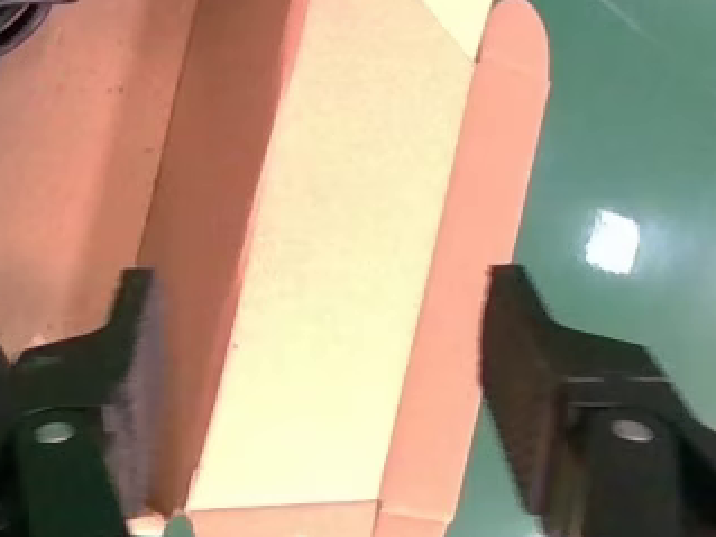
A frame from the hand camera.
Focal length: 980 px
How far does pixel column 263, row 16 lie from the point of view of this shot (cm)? 35.2
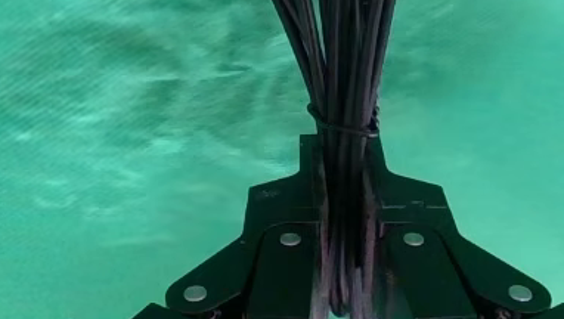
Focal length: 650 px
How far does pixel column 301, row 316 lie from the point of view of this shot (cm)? 9.3
